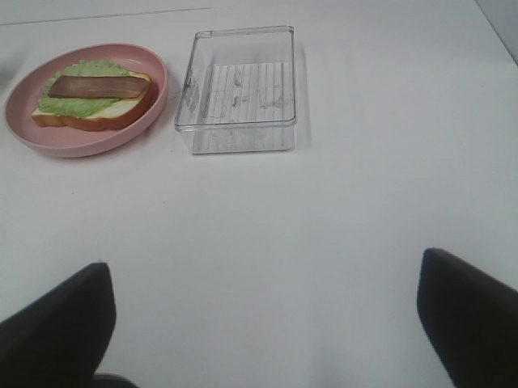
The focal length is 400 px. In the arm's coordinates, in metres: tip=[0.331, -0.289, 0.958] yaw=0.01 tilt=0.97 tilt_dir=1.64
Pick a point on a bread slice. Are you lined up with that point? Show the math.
Bread slice: at (123, 112)
Going straight down, the gripper lands: below the image
Gap right in the image ≈ -0.175 m
Gap up in the image ≈ 0.301 m
Image right, in the arm's axes = (cos(yaw), sin(yaw)) = (cos(0.01), sin(0.01)) = (1.000, 0.010)
Image up, in the arm's axes = (-sin(yaw), cos(yaw)) = (-0.010, 1.000)
Move = gap right × image right + gap up × image up = -0.175 × (1.000, 0.010) + 0.301 × (-0.010, 1.000) = (-0.178, 0.299) m
New position = tip + move = (0.331, -0.289) + (-0.178, 0.299) = (0.153, 0.010) m
Length of the move = √((-0.178)² + 0.299²) = 0.348 m
Lined up (within 0.02 m)? 0.348 ≥ 0.02, so no
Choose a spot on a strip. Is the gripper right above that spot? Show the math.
Strip: at (125, 86)
Going straight down, the gripper lands: below the image
Gap right in the image ≈ -0.180 m
Gap up in the image ≈ 0.343 m
Image right, in the arm's axes = (cos(yaw), sin(yaw)) = (cos(0.01), sin(0.01)) = (1.000, 0.010)
Image up, in the arm's axes = (-sin(yaw), cos(yaw)) = (-0.010, 1.000)
Move = gap right × image right + gap up × image up = -0.180 × (1.000, 0.010) + 0.343 × (-0.010, 1.000) = (-0.183, 0.341) m
New position = tip + move = (0.331, -0.289) + (-0.183, 0.341) = (0.148, 0.052) m
Length of the move = √((-0.183)² + 0.341²) = 0.387 m
Lined up (within 0.02 m)? 0.387 ≥ 0.02, so no
